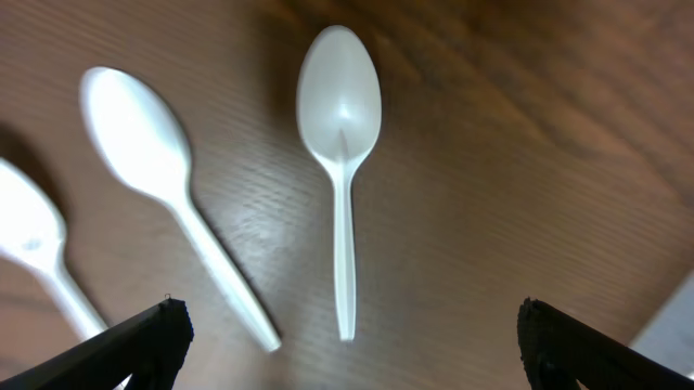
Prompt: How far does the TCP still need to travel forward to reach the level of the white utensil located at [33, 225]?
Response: ~7.6 centimetres.

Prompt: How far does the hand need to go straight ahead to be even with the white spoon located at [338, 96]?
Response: ~9.3 centimetres.

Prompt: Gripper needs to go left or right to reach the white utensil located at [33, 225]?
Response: Left.

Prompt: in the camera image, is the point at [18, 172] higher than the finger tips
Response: Yes.

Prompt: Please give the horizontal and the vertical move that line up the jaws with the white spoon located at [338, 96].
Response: 0.4 centimetres left, 4.2 centimetres up.

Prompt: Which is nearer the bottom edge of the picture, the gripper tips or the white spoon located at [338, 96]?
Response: The gripper tips.

